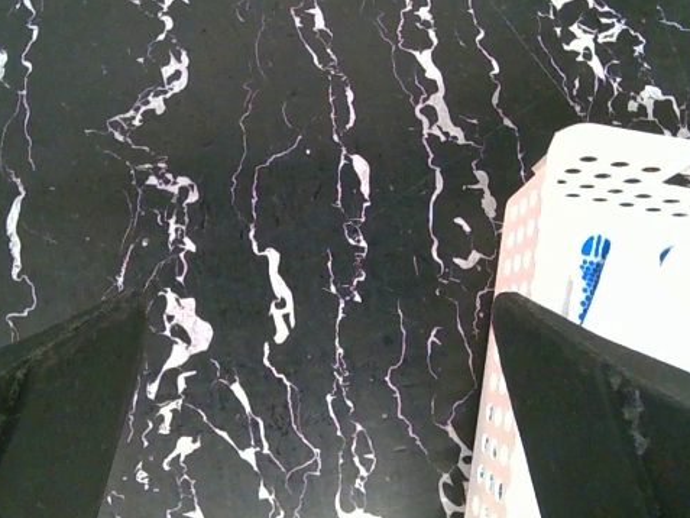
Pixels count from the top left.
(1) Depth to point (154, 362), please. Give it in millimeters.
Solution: Estimated at 304 millimeters.
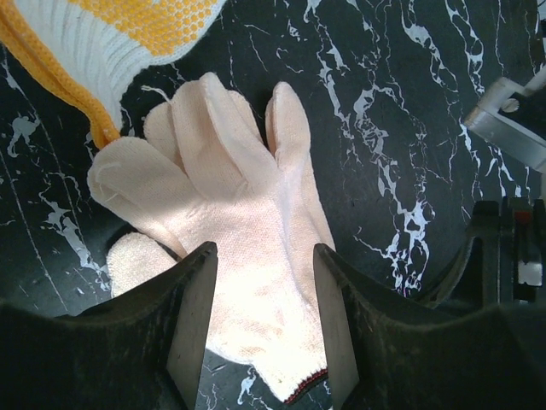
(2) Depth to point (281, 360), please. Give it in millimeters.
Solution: Estimated at 220 millimeters.
